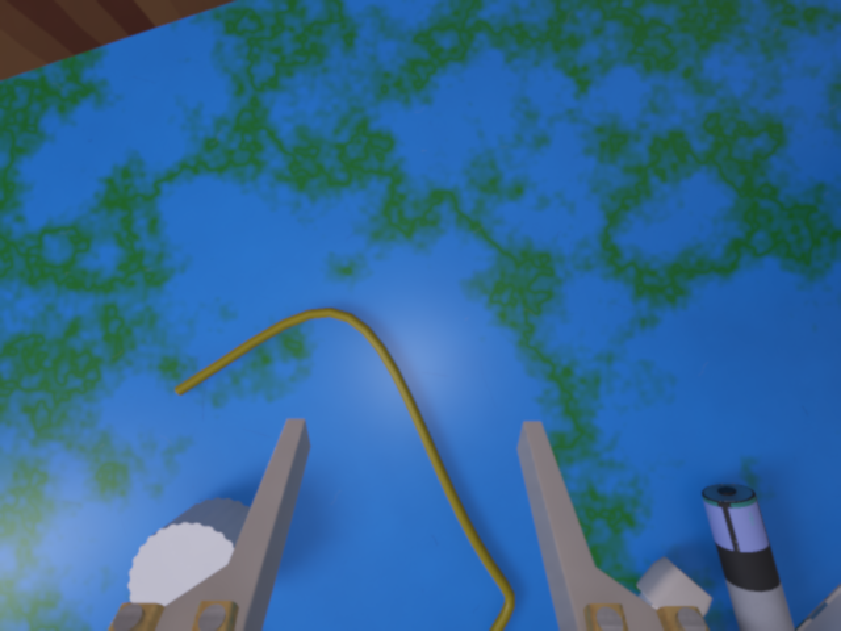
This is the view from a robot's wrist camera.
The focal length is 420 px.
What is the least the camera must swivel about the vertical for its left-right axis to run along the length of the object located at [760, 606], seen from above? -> 76°.
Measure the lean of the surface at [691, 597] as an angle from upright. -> 85°.
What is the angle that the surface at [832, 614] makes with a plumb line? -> 0°.
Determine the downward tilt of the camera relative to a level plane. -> 87°.
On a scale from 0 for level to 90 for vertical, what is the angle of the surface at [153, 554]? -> 0°.
